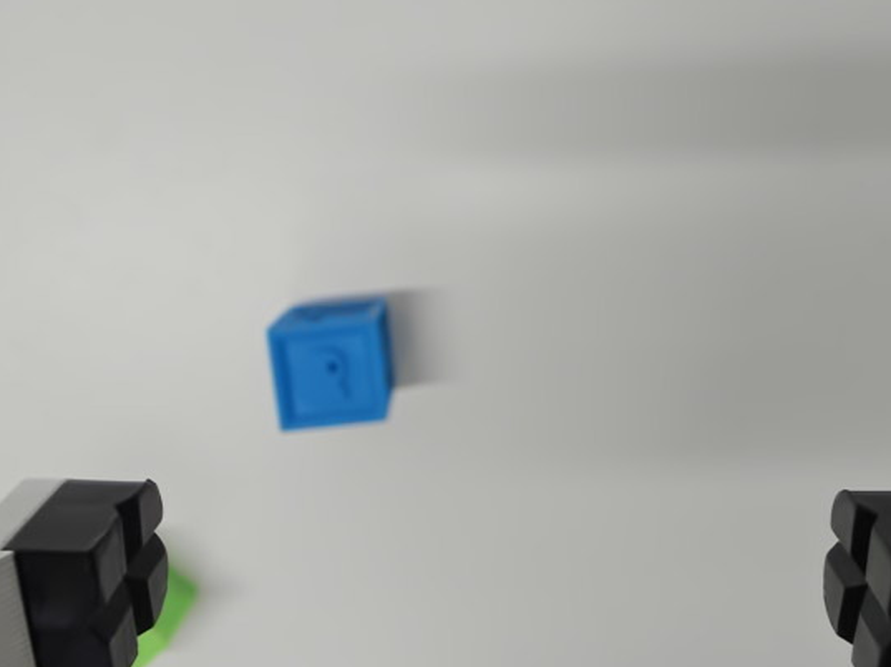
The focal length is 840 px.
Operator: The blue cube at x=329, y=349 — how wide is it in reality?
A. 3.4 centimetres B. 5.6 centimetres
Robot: B.
